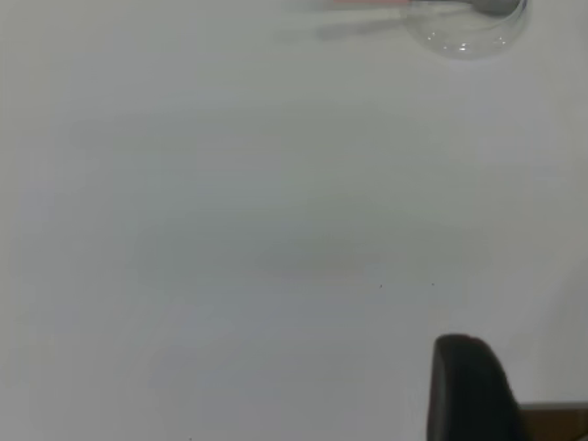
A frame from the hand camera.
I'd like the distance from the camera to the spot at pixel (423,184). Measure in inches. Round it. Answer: 20 in
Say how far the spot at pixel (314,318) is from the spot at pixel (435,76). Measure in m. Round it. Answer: 0.19 m
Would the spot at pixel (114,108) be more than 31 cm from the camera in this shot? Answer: Yes
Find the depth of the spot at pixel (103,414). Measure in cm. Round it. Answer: 46 cm
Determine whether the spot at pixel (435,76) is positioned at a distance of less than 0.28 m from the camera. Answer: No
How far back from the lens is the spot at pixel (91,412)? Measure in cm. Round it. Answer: 46 cm
